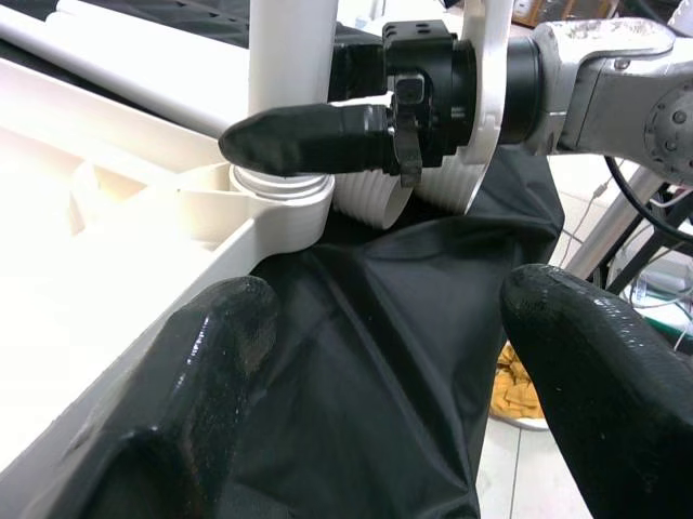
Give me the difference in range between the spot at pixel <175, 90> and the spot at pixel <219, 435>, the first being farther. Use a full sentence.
From the camera, the spot at pixel <175, 90> is more distant than the spot at pixel <219, 435> by 21.3 centimeters.
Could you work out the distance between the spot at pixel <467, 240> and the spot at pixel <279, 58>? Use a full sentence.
In the real scene, the spot at pixel <467, 240> and the spot at pixel <279, 58> are separated by 14.4 centimeters, point to point.
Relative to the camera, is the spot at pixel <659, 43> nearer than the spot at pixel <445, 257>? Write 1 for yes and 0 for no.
1
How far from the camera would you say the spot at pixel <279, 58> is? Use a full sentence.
From where the picture was taken, the spot at pixel <279, 58> is about 18.0 centimeters away.
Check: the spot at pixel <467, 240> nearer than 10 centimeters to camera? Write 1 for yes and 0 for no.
0
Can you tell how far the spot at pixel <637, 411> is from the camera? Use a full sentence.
The distance between the lens and the spot at pixel <637, 411> is 5.9 centimeters.
